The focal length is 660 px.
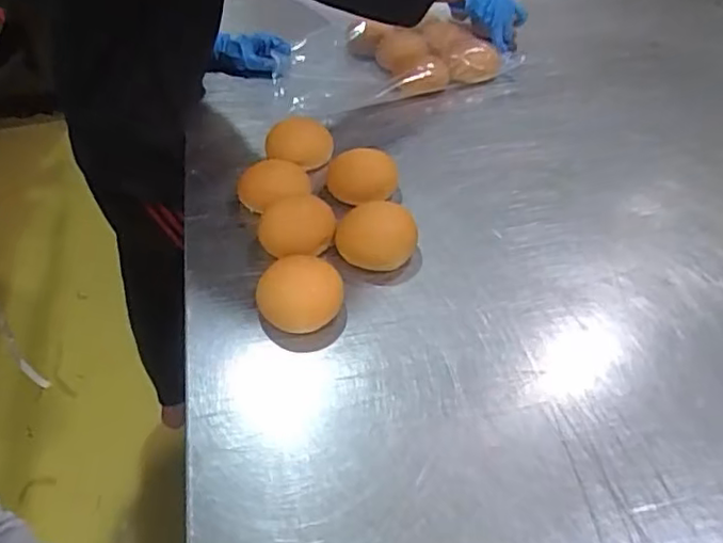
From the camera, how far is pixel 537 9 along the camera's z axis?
1.350 metres

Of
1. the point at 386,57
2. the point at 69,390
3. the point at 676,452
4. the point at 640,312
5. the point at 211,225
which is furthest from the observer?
the point at 69,390

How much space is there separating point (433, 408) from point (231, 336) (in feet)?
0.693

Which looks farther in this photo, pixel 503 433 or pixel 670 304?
pixel 670 304

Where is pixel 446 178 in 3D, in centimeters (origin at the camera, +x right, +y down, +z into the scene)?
(10.5, -12.1, 85.9)

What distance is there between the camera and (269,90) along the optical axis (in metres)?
1.021

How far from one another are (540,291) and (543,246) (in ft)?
0.266

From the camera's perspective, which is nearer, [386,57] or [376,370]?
[376,370]

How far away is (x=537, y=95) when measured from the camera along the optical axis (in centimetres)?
102.0

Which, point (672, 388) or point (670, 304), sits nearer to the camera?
point (672, 388)

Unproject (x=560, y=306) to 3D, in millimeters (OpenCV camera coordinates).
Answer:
(196, 33, 697)

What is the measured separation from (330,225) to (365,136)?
0.828 feet

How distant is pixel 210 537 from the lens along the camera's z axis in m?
0.515

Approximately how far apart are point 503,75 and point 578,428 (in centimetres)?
64.2

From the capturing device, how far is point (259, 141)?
0.945 m

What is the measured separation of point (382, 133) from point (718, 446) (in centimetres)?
57.3

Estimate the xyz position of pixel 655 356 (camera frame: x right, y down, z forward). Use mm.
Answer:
(268, 77, 655)

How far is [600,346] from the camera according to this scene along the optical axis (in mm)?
658

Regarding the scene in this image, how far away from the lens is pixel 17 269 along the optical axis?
204.6 cm

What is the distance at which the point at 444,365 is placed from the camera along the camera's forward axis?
0.640 m

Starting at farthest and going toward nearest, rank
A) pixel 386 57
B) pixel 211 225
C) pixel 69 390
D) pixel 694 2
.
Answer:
pixel 69 390 > pixel 694 2 > pixel 386 57 > pixel 211 225

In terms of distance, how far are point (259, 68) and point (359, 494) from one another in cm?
76.4

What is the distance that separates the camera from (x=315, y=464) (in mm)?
569
